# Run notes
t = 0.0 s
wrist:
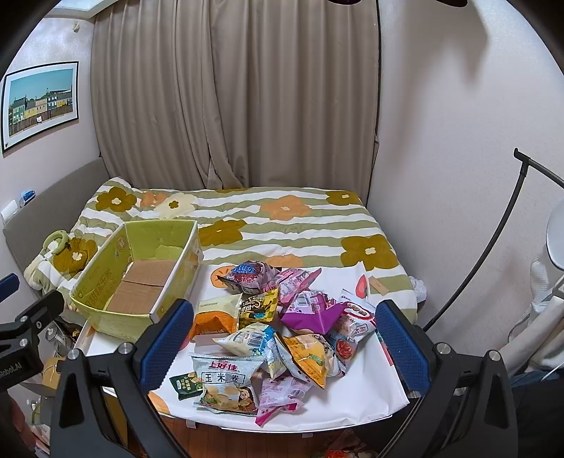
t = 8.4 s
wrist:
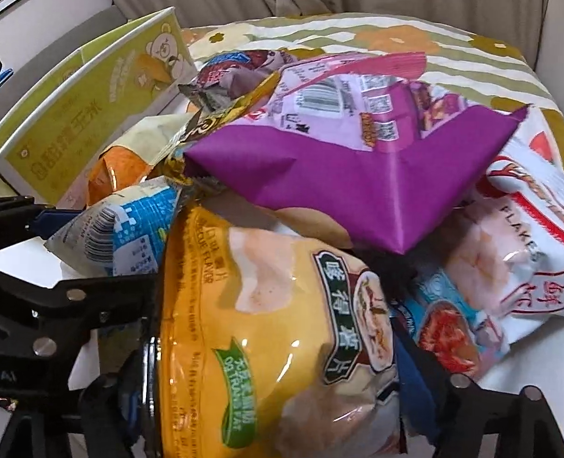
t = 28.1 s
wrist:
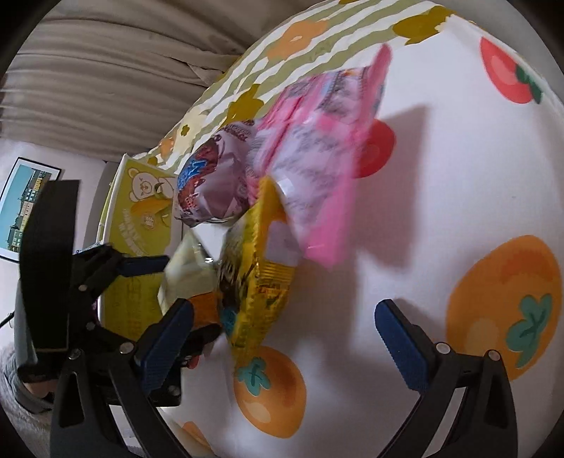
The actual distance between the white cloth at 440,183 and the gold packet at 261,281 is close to 11 cm.
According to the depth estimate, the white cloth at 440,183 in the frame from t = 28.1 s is 10 cm from the camera.
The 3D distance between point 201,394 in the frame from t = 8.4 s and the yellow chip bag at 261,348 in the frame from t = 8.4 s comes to 2 cm.
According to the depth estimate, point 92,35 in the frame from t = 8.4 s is 99 cm from the camera.
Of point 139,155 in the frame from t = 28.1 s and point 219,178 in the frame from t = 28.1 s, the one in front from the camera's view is point 219,178 in the frame from t = 28.1 s.
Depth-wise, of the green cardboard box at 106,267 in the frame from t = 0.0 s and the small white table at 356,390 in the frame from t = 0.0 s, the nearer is the small white table.
